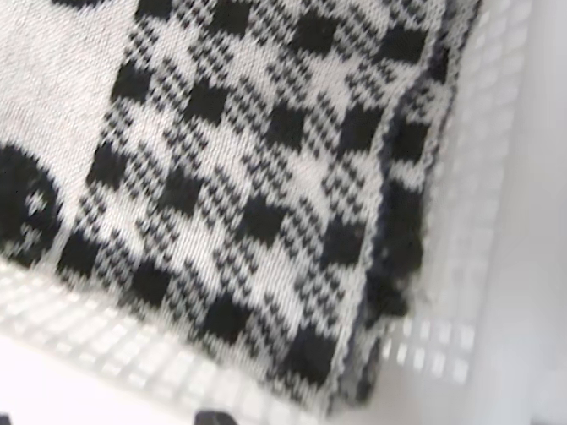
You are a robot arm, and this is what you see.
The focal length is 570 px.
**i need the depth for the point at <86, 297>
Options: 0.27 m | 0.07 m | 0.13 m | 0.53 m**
0.27 m

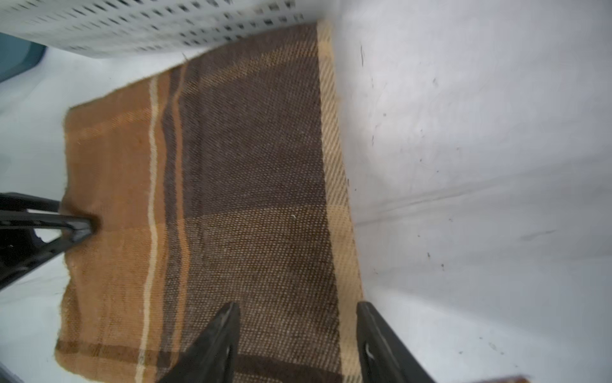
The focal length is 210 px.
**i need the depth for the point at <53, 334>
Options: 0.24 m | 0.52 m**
0.24 m

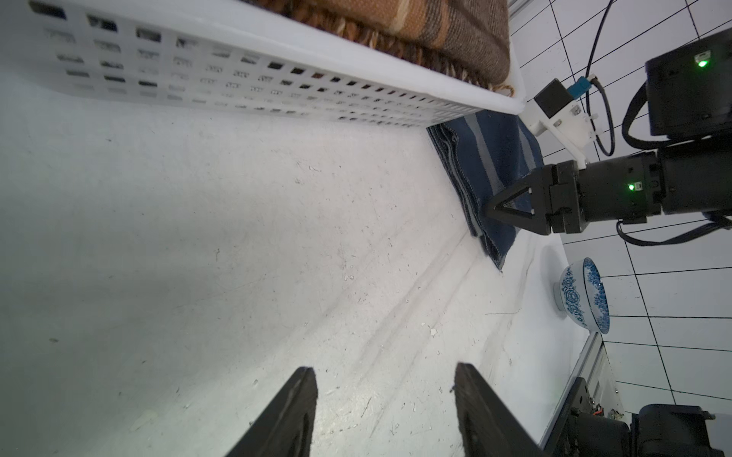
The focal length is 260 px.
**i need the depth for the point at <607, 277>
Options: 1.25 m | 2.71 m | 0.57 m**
0.57 m

